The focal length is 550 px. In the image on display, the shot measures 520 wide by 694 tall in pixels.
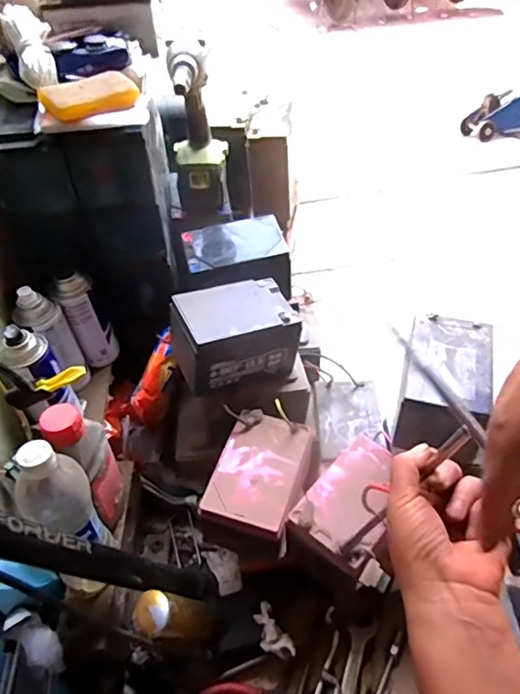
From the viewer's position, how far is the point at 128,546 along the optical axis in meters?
0.696

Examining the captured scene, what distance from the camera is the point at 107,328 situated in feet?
2.626

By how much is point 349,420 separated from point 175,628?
37.6 centimetres

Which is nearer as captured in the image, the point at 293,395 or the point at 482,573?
the point at 482,573

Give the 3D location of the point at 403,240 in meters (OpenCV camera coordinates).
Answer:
(0.389, -0.288, 1.494)

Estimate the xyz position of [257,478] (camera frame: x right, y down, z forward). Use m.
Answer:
(-0.003, 0.154, 0.643)

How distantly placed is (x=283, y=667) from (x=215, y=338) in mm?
409

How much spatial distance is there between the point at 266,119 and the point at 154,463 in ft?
2.063

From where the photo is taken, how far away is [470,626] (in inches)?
13.22

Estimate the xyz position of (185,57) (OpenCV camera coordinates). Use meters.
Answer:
(-0.096, -0.371, 0.718)

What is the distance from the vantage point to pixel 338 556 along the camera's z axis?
587mm

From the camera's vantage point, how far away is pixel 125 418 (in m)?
0.859

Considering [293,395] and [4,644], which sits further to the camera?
[293,395]

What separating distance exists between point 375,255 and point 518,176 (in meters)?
0.458

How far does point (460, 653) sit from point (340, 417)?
0.503 meters

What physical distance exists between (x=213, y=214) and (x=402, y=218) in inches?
34.28

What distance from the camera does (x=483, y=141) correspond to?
1724 millimetres

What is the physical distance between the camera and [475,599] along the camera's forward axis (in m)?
0.347

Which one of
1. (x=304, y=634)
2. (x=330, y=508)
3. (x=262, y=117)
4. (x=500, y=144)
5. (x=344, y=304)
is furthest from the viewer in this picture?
(x=500, y=144)

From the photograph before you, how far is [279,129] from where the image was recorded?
97.6cm

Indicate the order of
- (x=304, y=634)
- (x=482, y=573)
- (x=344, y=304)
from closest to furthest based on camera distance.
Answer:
1. (x=482, y=573)
2. (x=304, y=634)
3. (x=344, y=304)

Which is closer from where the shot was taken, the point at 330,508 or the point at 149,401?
the point at 330,508

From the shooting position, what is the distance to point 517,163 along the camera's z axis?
1.597 metres
